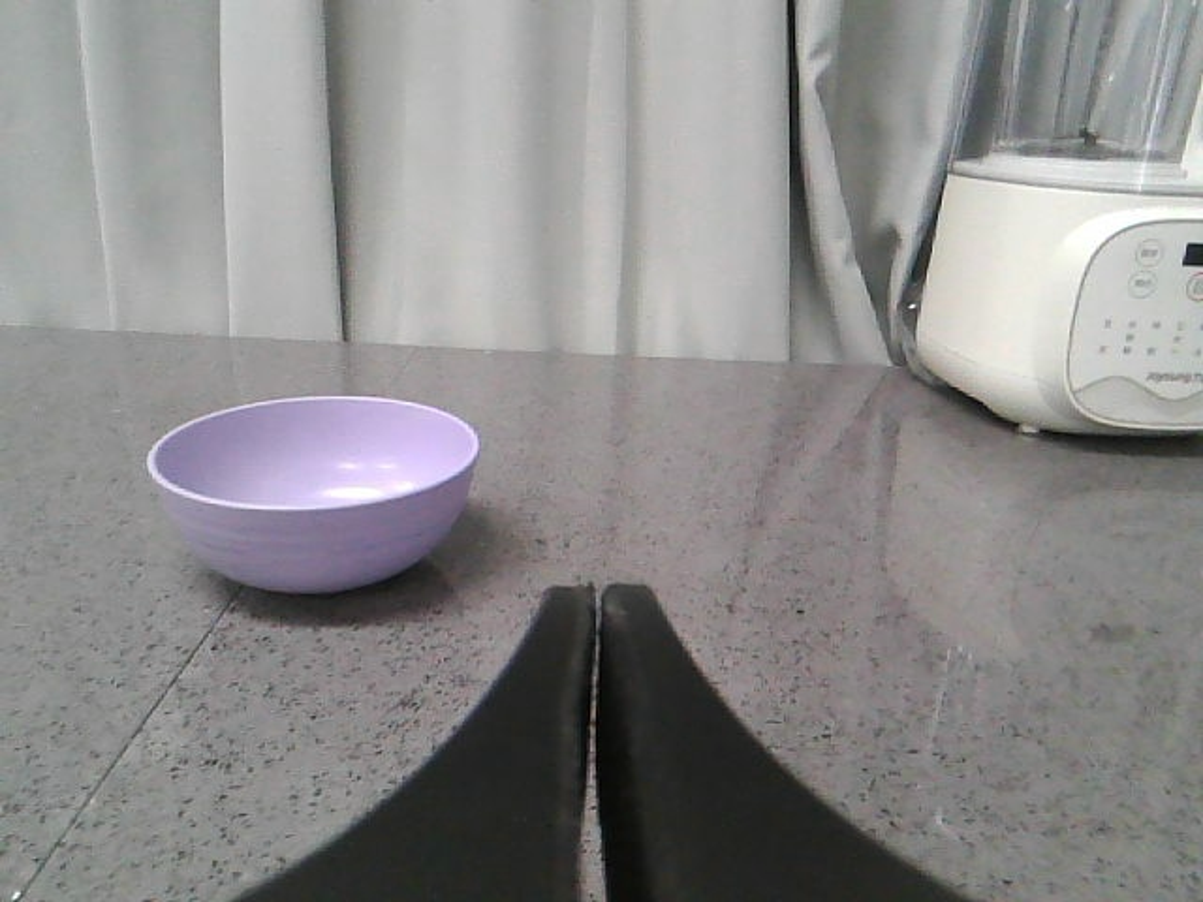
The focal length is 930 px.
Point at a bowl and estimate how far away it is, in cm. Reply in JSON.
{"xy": [290, 493], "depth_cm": 44.2}
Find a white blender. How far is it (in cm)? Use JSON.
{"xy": [1062, 295], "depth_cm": 57.7}
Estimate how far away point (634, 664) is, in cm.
9.5
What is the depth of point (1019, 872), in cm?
26.8
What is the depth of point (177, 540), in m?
0.435
